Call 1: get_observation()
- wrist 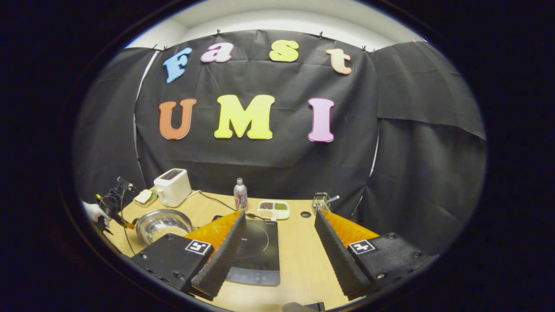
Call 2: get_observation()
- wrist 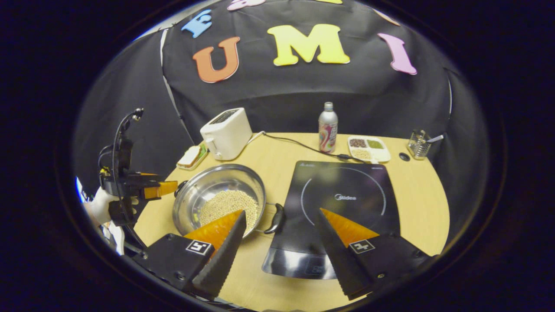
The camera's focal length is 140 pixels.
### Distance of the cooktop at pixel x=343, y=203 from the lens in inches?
10.8

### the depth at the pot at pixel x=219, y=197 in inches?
14.8

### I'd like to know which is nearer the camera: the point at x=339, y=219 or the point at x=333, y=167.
point at x=339, y=219

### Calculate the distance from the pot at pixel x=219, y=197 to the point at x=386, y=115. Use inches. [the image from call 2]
33.1

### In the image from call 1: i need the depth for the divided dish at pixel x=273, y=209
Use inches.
26.3

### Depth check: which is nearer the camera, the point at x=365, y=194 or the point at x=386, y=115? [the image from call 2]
point at x=365, y=194

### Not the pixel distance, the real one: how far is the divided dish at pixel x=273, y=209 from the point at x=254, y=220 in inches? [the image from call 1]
6.5

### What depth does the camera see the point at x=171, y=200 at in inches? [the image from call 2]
17.2

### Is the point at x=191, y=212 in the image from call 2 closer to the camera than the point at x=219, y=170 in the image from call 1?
Yep.

